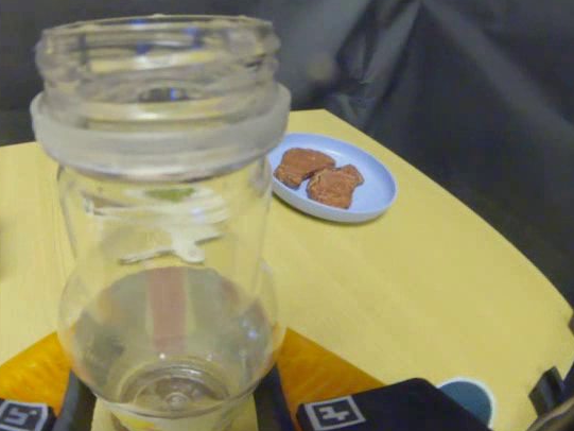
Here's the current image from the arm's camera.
Operator: Which lies at the greater depth: point <471, 141> or point <367, 338>? Reply in plain English.
Robot: Point <471, 141> is further away.
Operator: Could you figure out which of point <451, 304> and point <334, 343> is farther away? Reply in plain English.
Robot: The more distant is point <451, 304>.
Operator: Between point <326, 169> and point <41, 183>, which is further from where the shot was taken? Reply in plain English.
Robot: Point <326, 169> is the farther one.
Operator: Can you tell how far point <6, 193> is from the camera? Reply in plain English.
Robot: About 29.1 centimeters from the camera.
Operator: Tell me the distance between point <41, 183> and point <6, 193>. Reply in plain English.
Robot: Roughly 4.6 centimeters in a straight line.
